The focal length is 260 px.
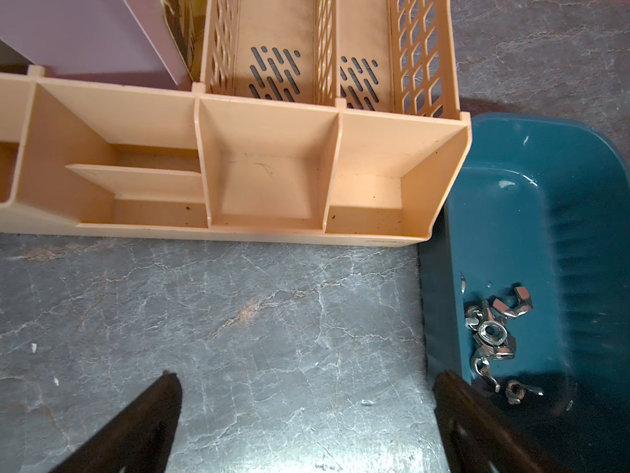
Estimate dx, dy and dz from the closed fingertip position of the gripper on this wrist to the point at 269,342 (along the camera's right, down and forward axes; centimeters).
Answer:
(-3.5, 3.2, 12.3)

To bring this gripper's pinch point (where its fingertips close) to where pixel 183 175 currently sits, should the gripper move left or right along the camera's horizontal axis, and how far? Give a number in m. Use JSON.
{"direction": "left", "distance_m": 0.079}

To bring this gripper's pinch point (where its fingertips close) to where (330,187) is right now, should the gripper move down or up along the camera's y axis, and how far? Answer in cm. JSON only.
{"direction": "up", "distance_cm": 8.0}

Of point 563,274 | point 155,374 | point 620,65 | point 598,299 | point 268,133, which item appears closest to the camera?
point 268,133

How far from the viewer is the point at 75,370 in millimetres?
192

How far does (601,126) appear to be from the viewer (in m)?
0.316

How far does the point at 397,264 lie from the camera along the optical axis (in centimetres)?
24.8

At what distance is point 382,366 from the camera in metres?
0.231

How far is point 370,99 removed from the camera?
10.51 inches

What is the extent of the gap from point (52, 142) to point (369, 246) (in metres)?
0.228

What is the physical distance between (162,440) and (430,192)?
0.203m

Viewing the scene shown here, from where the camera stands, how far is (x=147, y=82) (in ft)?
0.508

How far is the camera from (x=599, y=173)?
23.9 centimetres

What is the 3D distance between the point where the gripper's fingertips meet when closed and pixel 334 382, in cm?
14.3

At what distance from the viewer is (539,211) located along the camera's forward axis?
11.11 inches

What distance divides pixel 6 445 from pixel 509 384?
1.286 feet

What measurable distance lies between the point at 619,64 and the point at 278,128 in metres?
0.453

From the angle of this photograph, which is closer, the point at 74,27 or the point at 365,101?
the point at 74,27

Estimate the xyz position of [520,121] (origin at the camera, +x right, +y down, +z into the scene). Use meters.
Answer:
(0.165, -0.086, 0.217)

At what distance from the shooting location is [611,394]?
228 millimetres

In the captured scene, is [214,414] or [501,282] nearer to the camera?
[214,414]

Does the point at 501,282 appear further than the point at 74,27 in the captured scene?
Yes

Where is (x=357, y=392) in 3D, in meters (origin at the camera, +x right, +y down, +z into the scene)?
(0.035, 0.122, 0.224)

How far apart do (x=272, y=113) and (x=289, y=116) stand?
0.010 meters

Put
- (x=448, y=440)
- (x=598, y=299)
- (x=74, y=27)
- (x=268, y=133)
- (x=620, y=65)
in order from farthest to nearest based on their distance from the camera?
(x=620, y=65)
(x=598, y=299)
(x=268, y=133)
(x=74, y=27)
(x=448, y=440)

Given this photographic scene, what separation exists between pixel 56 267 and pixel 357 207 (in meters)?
0.248

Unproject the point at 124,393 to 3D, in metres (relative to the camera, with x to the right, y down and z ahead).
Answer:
(-0.143, 0.110, 0.195)
